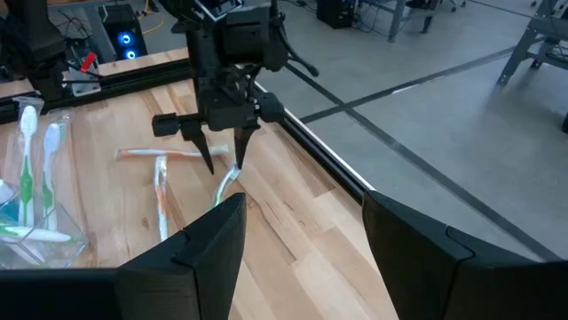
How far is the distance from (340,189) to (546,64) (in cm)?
338.1

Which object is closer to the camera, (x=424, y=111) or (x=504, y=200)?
(x=504, y=200)

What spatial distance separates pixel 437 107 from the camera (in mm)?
2172

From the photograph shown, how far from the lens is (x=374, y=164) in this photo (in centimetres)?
169.3

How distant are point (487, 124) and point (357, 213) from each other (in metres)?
2.12

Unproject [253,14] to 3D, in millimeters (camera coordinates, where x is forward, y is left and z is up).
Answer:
(328, 32, 163)

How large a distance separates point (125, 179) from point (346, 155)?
1444 millimetres

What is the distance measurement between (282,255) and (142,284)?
341 millimetres

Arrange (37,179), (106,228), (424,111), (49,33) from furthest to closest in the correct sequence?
(424,111), (49,33), (106,228), (37,179)

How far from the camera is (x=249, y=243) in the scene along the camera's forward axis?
37.6 centimetres

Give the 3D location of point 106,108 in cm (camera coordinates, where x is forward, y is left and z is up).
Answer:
(59.9, 36.6, 10.4)

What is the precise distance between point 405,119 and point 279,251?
6.329ft

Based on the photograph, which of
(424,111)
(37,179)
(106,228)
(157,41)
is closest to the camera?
(37,179)

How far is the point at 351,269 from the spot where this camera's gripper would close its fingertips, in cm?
27.9

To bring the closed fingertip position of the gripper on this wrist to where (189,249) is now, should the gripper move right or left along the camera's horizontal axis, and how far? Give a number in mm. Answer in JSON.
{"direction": "left", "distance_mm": 31}

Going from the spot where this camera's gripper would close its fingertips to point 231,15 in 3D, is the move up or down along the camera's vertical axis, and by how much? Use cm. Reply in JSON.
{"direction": "up", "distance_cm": 18.5}

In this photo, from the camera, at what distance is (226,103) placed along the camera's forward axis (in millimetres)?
354

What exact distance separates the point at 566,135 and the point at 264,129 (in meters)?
2.41

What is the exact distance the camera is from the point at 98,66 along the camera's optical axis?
71.1 cm

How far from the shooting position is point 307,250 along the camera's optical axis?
0.37 m

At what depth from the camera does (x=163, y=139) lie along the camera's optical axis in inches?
20.73

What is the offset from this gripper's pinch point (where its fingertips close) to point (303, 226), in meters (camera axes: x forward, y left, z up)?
(0.288, -0.020, -0.074)

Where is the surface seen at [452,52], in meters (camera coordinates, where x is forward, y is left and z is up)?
(2.896, -1.717, 1.070)

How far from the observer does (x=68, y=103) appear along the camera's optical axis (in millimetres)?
592

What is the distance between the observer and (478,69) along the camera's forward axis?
262.8cm

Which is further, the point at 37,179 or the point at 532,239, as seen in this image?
the point at 532,239

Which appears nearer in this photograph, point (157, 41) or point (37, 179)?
point (37, 179)
